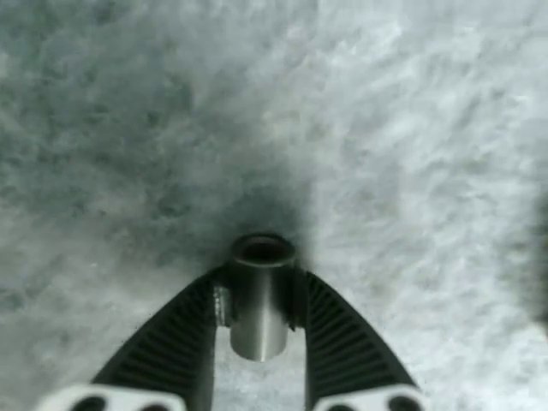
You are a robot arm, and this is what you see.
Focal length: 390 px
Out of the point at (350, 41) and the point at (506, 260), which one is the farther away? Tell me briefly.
The point at (506, 260) lies farther out.
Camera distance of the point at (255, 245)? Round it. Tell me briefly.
I'd estimate 13 centimetres.
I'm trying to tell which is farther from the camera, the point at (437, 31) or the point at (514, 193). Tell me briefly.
The point at (514, 193) is more distant.
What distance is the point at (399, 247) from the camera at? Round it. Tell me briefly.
13 centimetres or so.
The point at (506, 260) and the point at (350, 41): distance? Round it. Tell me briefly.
That's roughly 9 centimetres.
